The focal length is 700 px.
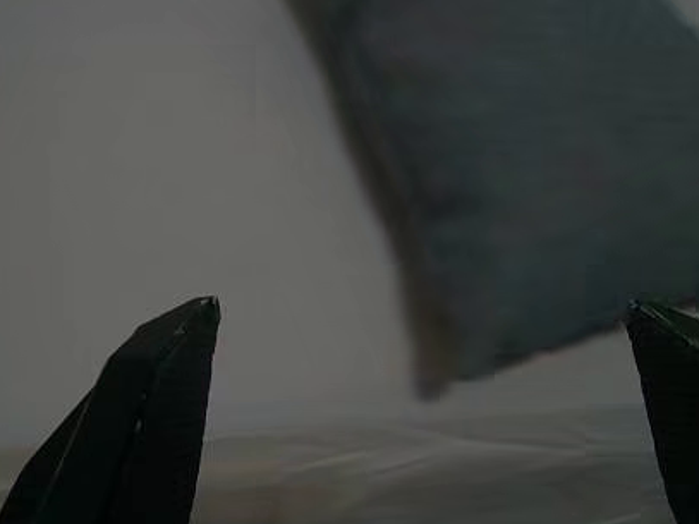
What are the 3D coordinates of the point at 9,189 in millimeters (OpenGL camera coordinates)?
(-210, 45, -428)

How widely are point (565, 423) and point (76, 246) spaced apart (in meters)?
0.304

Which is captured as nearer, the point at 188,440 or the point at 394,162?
the point at 188,440

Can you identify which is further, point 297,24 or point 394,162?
point 297,24

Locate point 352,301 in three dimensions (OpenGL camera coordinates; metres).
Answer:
(0.002, -0.023, -0.403)

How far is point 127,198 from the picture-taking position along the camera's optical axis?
0.428 meters

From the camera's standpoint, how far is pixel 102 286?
1.306ft

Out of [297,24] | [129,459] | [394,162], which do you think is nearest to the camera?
[129,459]

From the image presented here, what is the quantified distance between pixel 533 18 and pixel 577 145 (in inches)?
3.38

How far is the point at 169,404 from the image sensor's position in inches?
3.49

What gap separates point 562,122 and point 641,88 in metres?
0.062

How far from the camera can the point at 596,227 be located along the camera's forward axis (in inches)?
13.15

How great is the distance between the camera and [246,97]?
1.559ft

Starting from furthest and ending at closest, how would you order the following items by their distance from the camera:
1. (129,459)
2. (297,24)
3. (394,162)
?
(297,24) → (394,162) → (129,459)

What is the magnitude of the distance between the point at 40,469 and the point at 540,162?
0.299 meters

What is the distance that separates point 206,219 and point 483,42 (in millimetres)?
192

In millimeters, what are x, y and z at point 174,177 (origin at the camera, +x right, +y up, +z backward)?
(-111, 53, -437)

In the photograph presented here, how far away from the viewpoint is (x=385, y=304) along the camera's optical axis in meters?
0.404

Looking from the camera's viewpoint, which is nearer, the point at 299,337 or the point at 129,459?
the point at 129,459

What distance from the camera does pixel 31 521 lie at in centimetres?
7.0

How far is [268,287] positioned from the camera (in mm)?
403

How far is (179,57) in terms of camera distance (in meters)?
0.495

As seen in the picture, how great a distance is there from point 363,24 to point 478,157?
0.119 meters
